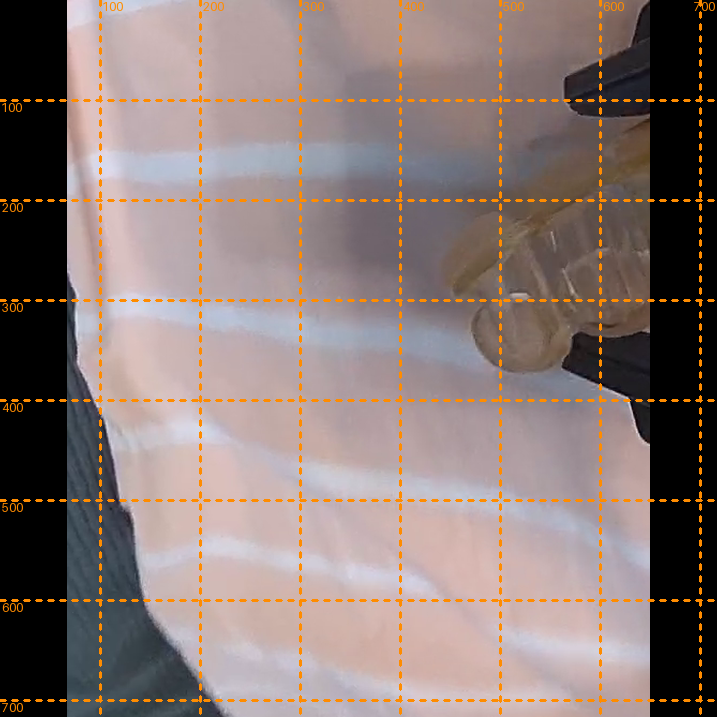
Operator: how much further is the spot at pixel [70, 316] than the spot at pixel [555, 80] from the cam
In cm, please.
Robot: 9.3
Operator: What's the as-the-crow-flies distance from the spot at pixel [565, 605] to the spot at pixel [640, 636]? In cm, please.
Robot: 2.8
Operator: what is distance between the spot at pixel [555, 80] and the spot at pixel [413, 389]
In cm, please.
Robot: 9.6
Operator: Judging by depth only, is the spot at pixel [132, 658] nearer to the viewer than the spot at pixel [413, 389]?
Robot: No.
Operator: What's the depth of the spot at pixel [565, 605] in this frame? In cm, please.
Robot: 20.0
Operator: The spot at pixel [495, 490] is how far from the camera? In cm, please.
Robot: 19.5
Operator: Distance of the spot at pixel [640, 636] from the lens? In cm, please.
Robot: 19.0
